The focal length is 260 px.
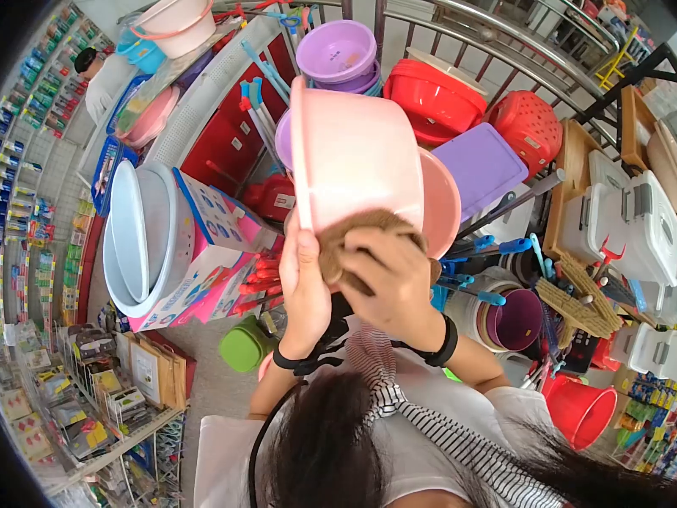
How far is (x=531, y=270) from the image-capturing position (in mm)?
882

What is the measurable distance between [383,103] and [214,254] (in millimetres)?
606

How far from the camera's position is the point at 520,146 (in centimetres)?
75.8

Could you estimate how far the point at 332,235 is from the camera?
0.25m

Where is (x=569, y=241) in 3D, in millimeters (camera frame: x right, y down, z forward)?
(846, -42, 669)

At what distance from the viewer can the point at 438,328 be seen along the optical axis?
0.26 meters

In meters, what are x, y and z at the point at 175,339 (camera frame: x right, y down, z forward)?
(-1.102, 0.571, 1.423)

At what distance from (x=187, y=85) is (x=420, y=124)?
91.0cm

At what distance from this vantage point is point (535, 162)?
770 mm

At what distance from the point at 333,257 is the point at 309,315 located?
0.188ft

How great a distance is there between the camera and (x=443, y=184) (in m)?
0.60

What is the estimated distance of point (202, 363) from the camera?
1349mm

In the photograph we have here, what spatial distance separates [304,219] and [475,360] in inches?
12.10

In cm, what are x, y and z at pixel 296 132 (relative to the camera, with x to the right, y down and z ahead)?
(-3.9, -10.9, 21.5)

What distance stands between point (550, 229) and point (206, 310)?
1.30 meters

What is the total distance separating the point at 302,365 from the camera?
0.28 meters

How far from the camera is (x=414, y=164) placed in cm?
26.5
